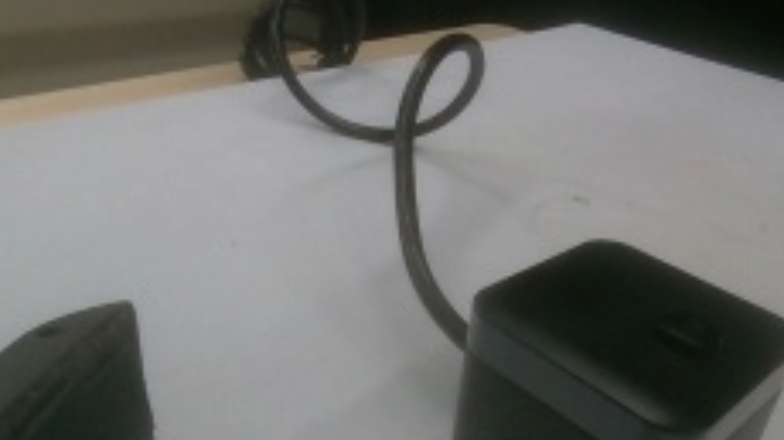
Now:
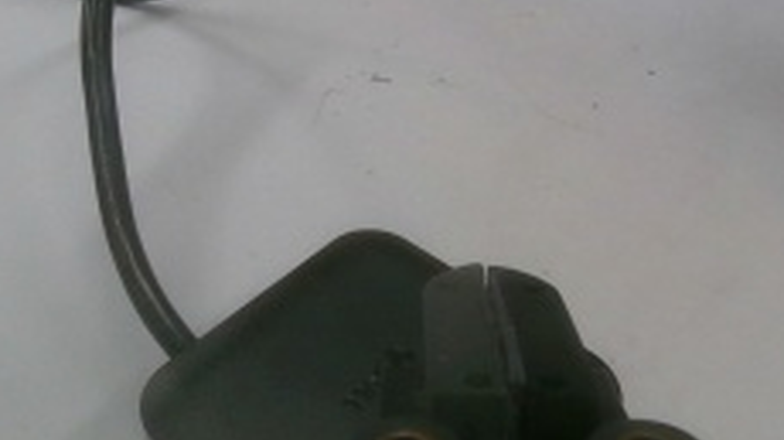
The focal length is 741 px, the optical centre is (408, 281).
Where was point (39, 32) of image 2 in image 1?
[326, 156]
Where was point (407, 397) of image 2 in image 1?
[645, 313]
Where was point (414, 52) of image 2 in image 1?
[606, 183]
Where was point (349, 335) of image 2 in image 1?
[601, 285]
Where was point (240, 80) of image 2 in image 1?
[472, 193]
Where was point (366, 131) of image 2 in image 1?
[571, 231]
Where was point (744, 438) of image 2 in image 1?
out of view
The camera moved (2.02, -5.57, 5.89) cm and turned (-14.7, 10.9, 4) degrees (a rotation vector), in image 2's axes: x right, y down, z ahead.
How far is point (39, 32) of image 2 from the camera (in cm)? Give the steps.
Same point in image 1: (326, 156)
Lens distortion: small
With the camera's turn undone = (326, 156) rotated by (14.7, -10.9, -4) degrees = (147, -52)
Parallax in x = 147 - 39 = 108 px
Pixels from centre = 147 - 408 = -261 px
Depth = (focal length × move right - pixels from centre × move ahead) / parallax = (741 × 2.02 - (-261) × 5.89) / 108 = (1496.82 - (-1537.29)) / 108 = 3034.11 / 108 = 28.1 cm
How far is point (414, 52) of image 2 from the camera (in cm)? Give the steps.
Same point in image 1: (606, 183)
Lens distortion: small
With the camera's turn undone = (606, 183) rotated by (14.7, -10.9, -4) degrees = (454, -25)
Parallax in y = -25 - 52 = -77 px
Pixels from centre = -25 - 281 = -306 px
Depth = (focal length × move down - pixels from centre × move ahead) / parallax = (741 × (-5.57) - (-306) × 5.89) / (-77) = (-4127.37 - (-1802.34)) / (-77) = -2325.03 / (-77) = 30.2 cm
